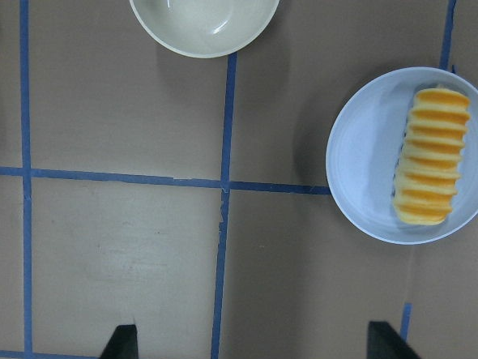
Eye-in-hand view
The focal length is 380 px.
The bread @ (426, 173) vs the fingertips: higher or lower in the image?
higher
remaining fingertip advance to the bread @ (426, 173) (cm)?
around 25.7 cm
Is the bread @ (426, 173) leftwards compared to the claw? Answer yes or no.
no
